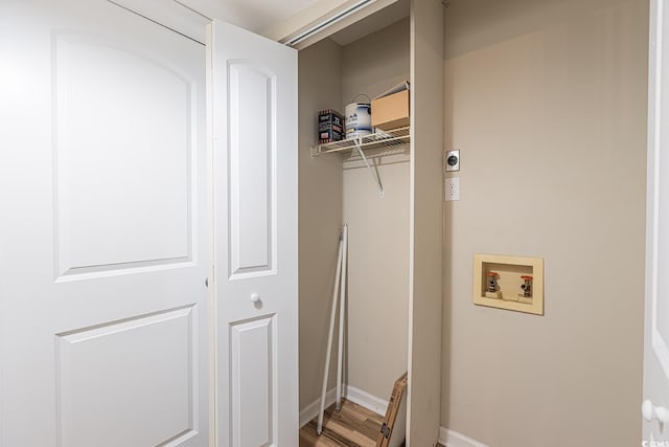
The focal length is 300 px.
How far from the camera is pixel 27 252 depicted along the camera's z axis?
1035mm

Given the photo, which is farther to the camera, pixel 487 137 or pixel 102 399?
pixel 487 137

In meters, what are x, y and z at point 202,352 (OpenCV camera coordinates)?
(-0.66, 0.64, 1.51)

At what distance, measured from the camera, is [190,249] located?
4.86ft

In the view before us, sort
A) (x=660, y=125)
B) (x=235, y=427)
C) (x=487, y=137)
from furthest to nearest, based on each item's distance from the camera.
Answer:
(x=487, y=137), (x=235, y=427), (x=660, y=125)

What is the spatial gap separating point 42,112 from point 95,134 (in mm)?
157

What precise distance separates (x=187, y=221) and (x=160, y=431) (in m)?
0.95

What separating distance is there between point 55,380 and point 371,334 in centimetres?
160

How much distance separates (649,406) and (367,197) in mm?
1620

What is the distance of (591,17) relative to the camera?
1.32 m

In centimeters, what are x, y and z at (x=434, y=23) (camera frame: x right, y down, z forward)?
(52, -105, 159)

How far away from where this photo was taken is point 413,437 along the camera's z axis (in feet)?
4.74

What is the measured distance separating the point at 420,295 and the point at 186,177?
1278mm

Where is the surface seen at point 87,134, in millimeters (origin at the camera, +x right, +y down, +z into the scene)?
(-945, -339, 1158)

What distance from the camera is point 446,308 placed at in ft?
5.60

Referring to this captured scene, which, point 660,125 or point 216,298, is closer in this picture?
point 660,125

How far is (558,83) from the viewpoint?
139cm

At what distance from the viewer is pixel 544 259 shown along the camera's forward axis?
1427 millimetres

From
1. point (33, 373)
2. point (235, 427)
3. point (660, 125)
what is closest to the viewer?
point (660, 125)

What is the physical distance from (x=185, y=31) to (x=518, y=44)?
160cm

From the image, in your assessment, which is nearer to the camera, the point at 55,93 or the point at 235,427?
the point at 55,93

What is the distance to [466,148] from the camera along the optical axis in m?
1.64

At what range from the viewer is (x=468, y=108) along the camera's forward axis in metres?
1.63
